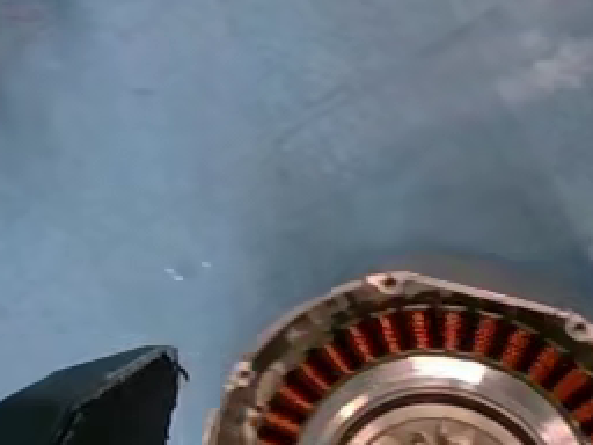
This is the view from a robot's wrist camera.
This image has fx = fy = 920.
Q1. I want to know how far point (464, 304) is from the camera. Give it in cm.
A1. About 15.9 centimeters.

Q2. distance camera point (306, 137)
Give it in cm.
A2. About 19.3 centimeters.

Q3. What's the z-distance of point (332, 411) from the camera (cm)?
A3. About 17.0 centimeters.

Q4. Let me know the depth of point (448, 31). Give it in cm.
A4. About 17.7 centimeters.

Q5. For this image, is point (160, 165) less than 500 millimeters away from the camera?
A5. Yes.

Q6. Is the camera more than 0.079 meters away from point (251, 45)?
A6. Yes.

